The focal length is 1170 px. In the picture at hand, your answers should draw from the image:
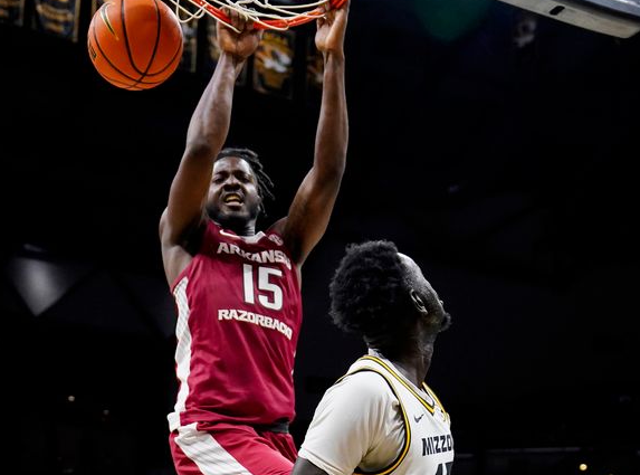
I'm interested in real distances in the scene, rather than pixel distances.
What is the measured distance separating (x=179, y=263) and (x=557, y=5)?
1.55 m

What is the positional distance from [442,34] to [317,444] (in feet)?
38.5

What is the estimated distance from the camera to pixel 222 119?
360 cm

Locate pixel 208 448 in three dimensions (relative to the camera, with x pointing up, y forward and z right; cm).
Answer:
(-60, 331, -32)

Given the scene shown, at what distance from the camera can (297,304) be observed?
372 cm

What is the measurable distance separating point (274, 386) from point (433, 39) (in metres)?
10.8

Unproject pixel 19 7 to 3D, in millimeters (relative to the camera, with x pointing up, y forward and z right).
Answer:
(2446, 12293, -3195)

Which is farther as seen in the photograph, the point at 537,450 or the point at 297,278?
the point at 537,450

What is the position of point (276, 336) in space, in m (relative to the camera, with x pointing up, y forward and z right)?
(-0.30, 3.55, -0.13)

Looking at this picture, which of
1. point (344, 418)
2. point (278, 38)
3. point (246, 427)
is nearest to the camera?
point (344, 418)

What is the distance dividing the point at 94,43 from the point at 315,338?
38.6 feet

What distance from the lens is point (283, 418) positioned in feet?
11.3

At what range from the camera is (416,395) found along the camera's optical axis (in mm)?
2704

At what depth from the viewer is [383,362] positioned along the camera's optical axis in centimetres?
268

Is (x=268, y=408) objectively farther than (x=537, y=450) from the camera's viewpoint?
No

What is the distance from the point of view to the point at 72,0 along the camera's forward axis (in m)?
12.5

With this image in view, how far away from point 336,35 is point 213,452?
146 cm

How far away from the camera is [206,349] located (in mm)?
3441

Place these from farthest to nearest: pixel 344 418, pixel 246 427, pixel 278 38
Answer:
pixel 278 38 > pixel 246 427 > pixel 344 418

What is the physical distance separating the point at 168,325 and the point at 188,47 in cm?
465

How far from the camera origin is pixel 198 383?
3405 millimetres

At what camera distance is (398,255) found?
2.80 metres

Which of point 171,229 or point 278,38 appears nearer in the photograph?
point 171,229
